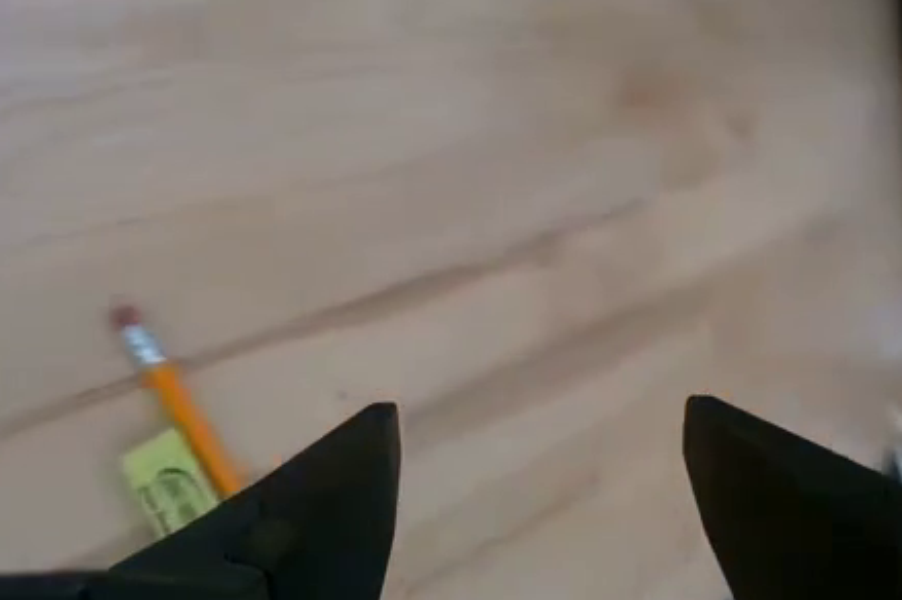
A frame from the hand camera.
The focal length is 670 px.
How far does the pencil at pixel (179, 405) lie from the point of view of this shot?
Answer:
0.215m
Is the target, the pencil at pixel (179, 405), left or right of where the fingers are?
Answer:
left
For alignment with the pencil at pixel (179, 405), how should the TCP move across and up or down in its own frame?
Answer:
left by 0.107m and down by 0.049m
